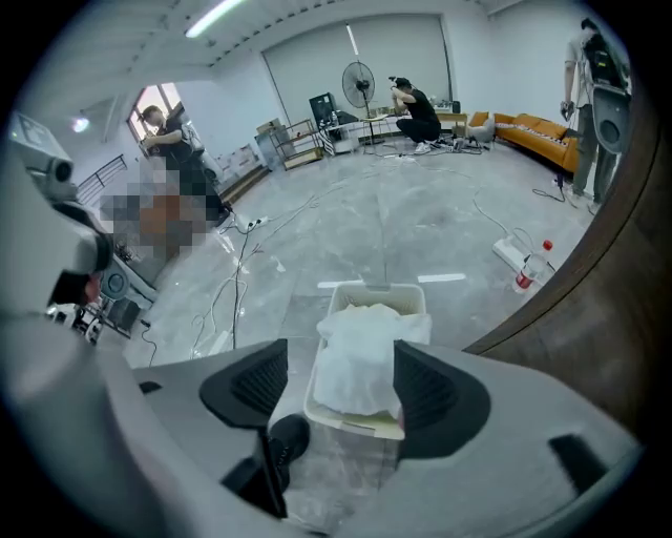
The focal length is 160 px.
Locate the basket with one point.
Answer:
(357, 420)

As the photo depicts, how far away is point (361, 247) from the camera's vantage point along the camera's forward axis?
0.779 m

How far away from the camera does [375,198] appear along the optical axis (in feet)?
3.497

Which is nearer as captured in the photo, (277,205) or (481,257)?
(481,257)

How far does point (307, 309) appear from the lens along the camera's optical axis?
629 mm

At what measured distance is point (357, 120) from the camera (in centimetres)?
188.2

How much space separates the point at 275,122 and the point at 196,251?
312.8 centimetres

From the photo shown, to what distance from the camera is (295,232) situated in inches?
40.54

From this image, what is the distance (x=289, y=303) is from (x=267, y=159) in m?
3.478

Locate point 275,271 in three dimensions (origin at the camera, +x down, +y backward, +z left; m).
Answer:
(0.045, -0.830, 0.339)

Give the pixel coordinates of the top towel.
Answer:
(357,361)

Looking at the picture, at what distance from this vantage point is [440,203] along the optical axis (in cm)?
85.5

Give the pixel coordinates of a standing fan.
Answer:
[359, 75]

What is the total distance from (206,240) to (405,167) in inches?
90.42

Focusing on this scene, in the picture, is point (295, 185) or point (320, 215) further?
point (295, 185)

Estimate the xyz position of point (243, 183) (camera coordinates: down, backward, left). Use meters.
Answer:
(-1.534, -2.577, 1.810)

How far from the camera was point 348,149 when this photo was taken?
2252 mm

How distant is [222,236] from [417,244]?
1.724 m

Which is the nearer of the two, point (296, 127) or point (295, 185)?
point (295, 185)

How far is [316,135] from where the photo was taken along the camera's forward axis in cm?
232.5
